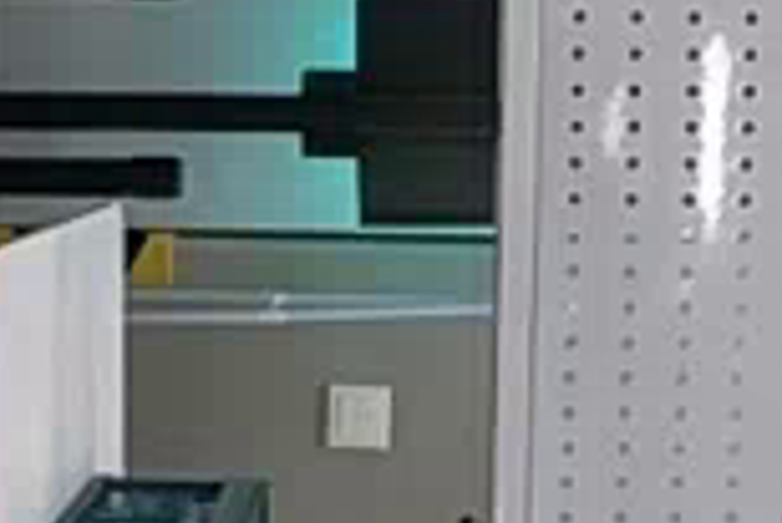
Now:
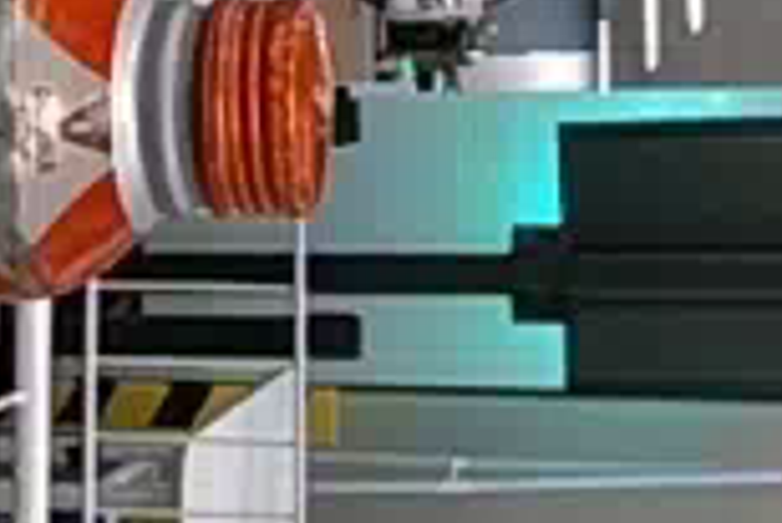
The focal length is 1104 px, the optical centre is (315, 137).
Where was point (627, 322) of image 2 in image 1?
[408, 159]
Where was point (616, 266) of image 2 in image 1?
[394, 106]
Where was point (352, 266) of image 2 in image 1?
[158, 105]
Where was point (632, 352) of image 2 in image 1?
[412, 186]
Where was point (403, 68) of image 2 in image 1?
out of view
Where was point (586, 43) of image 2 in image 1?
out of view
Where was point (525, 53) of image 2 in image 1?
out of view
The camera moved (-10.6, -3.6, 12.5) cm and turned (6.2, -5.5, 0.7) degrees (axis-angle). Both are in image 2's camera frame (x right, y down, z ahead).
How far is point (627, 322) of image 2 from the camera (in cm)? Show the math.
Match in image 1: (408, 159)
Lens distortion: small
With the camera's turn undone = (408, 159) rotated by (-6.2, 5.5, -0.7) degrees = (518, 279)
Disparity in x = 518 - 627 = -109 px
Pixels from centre = 518 - 315 = 203 px
Depth = (focal length * move right - pixels from centre * move ahead) / disparity = (1104 * (-10.6) - 203 * 12.5) / (-109) = (-11702.4 - 2537.5) / (-109) = -14239.9 / (-109) = 130.6 cm
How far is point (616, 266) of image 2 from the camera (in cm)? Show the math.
Match in image 1: (394, 106)
Lens distortion: small
With the camera's turn undone = (394, 106) rotated by (-6.2, 5.5, -0.7) degrees = (502, 224)
Disparity in x = 502 - 616 = -114 px
Pixels from centre = 502 - 315 = 187 px
Depth = (focal length * move right - pixels from centre * move ahead) / disparity = (1104 * (-10.6) - 187 * 12.5) / (-114) = (-11702.4 - 2337.5) / (-114) = -14039.9 / (-114) = 123.2 cm
